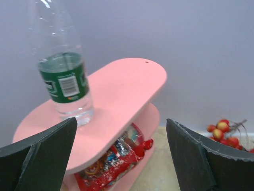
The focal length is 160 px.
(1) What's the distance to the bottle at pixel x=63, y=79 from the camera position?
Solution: 21.3 centimetres
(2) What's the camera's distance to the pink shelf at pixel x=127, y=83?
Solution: 37.9 centimetres
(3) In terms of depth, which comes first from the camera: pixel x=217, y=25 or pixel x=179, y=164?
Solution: pixel x=179, y=164
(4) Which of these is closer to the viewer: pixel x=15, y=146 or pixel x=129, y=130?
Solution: pixel x=15, y=146
